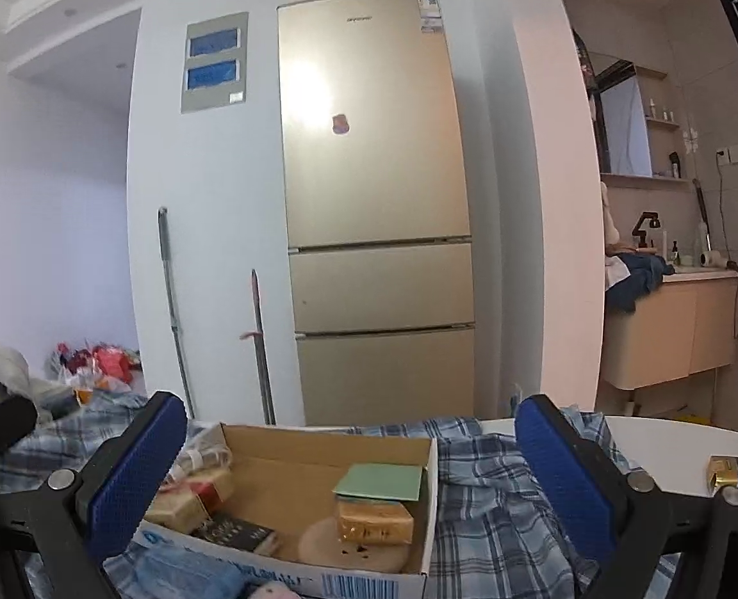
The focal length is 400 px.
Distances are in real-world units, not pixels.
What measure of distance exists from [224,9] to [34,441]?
6.496 feet

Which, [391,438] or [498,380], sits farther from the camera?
[498,380]

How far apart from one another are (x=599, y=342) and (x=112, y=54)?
3187mm

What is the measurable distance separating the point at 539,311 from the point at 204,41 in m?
1.870

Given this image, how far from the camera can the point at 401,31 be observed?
0.989 m

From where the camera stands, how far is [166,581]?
0.608 ft

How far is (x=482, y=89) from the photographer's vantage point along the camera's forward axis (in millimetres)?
1501

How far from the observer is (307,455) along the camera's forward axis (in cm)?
39.0

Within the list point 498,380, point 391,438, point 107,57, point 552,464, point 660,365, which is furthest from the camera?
point 107,57

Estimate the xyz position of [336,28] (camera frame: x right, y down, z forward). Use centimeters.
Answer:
(-9.0, -82.5, 99.2)

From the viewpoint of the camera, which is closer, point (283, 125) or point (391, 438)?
point (391, 438)

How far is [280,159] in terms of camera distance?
5.086ft

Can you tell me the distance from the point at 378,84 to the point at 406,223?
420mm

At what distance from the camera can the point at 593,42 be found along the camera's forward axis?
54.40 inches

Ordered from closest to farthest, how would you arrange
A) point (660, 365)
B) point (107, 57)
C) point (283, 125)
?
point (283, 125) < point (660, 365) < point (107, 57)

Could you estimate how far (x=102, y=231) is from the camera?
9.132 ft

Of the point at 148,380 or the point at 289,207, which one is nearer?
the point at 289,207

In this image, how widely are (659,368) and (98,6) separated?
3244mm

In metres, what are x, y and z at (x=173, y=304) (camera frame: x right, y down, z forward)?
(-0.889, 0.029, 1.647)

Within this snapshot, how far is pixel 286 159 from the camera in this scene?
1057 mm

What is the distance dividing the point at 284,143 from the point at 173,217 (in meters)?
0.843

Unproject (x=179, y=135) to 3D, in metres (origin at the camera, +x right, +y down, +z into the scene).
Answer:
(-0.865, -0.749, 1.540)

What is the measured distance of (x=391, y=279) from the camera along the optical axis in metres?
1.093
